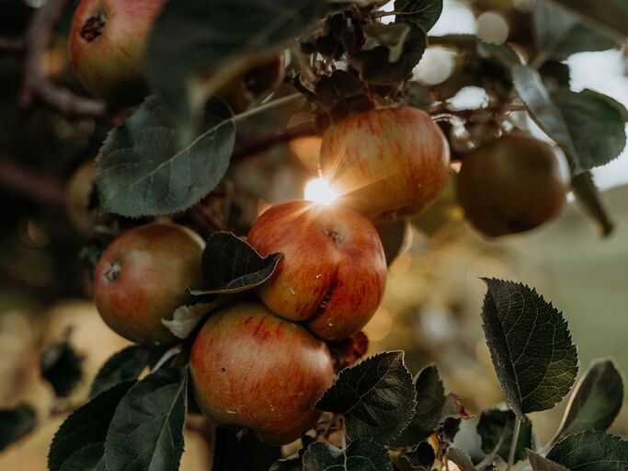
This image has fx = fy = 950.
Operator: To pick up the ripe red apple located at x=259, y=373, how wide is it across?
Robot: Approximately 7cm
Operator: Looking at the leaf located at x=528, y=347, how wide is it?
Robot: Approximately 4cm
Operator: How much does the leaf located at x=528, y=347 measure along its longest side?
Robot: Approximately 7cm
